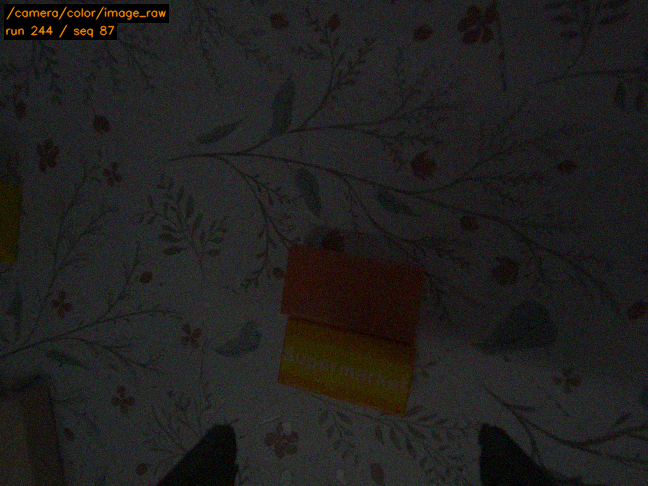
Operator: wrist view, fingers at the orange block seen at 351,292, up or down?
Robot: Up
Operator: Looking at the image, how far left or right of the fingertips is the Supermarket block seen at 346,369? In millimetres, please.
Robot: Left 3 millimeters
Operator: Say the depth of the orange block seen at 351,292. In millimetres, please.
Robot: ~138 millimeters
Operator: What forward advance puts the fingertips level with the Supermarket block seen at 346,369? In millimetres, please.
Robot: ~44 millimeters
